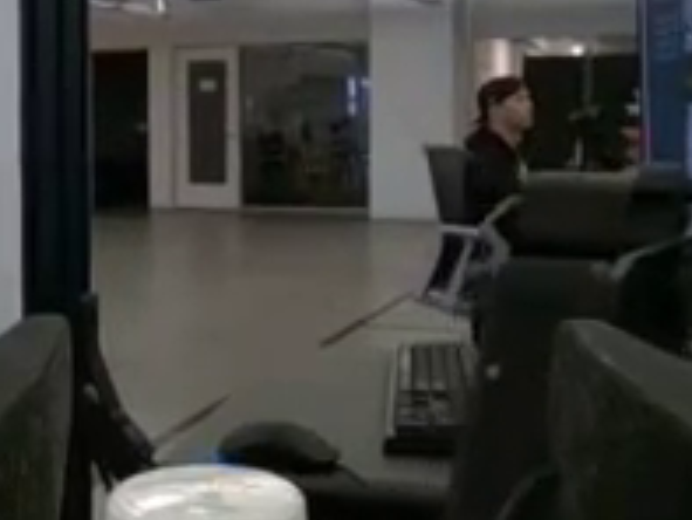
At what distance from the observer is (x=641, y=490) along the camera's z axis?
0.300 feet

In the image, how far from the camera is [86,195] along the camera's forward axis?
2.340 ft

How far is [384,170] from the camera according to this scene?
6034mm

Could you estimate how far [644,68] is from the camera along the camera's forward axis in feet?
4.959

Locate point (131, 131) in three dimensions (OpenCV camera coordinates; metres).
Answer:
(-1.136, -0.674, 5.875)

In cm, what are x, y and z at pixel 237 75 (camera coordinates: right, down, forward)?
(-58.4, -97.1, 591.9)

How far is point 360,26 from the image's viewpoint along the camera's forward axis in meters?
5.955

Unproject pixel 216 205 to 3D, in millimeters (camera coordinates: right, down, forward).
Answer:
(-702, -292, 5999)

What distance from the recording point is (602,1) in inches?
235.42

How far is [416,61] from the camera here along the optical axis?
599.8 centimetres

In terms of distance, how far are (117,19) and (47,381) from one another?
5.936 meters

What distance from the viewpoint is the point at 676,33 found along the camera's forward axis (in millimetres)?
1390

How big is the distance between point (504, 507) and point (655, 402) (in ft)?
1.002

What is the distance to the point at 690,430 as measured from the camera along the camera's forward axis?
0.084 metres
